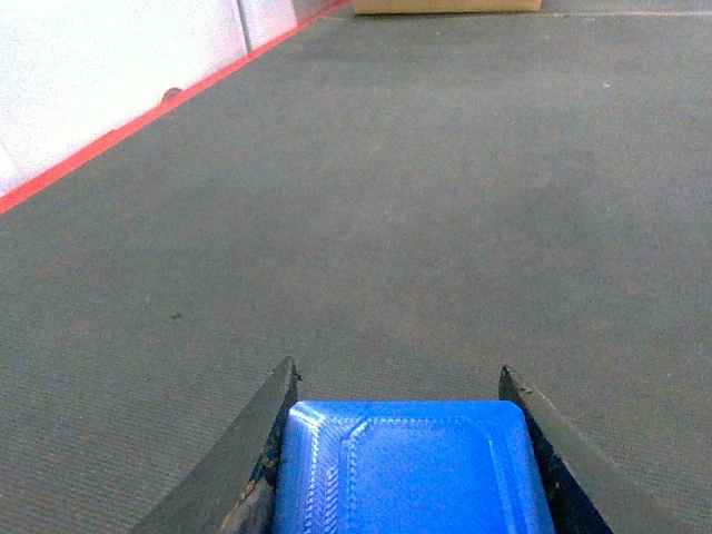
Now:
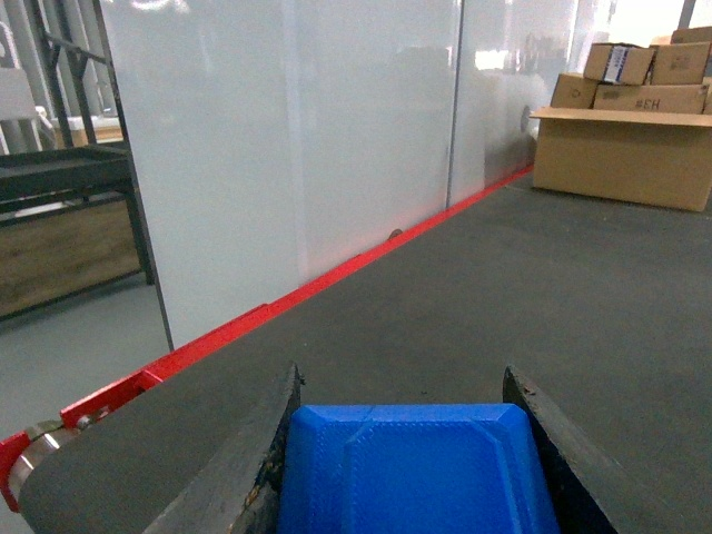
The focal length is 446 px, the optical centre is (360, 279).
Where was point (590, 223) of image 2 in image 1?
[421, 40]
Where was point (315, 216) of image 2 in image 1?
out of view
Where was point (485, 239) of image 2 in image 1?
[293, 79]
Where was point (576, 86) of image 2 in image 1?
out of view
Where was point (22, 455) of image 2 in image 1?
out of view
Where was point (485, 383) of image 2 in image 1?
[279, 269]
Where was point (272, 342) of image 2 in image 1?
out of view
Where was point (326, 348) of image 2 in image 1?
[22, 281]
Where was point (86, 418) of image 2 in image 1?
out of view
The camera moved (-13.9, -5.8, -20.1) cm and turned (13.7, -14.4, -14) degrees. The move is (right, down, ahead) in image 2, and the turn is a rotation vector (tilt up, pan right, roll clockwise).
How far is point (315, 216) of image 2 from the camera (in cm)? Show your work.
Same point in image 1: out of view, so can't triangulate
Depth by eye ≈ 82.0 cm
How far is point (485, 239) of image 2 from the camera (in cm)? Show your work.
Same point in image 1: (293, 79)
Lens distortion: small
Corrected for the turn = (293, 79) rotated by (-13.7, 14.4, 14) degrees = (441, 199)
Disparity in x = 441 − 485 = -44 px
Pixels from centre = 441 − 360 = 81 px
Depth = (focal length × move right − pixels from centre × move ahead) / disparity = (446 × (-13.9) − 81 × (-20.1)) / (-44) = (-6199.4 − (-1628.1)) / (-44) = -4571.3 / (-44) = 103.9 cm
